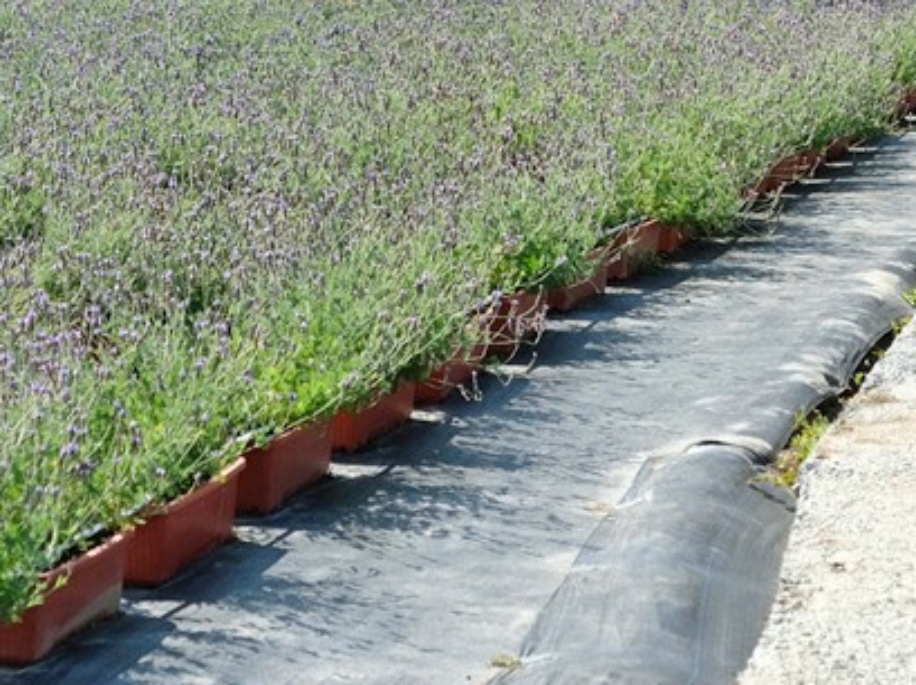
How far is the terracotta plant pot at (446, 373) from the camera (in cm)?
760.5
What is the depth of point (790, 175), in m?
11.59
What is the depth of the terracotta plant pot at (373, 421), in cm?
709.8
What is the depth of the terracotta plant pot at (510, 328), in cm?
815.6
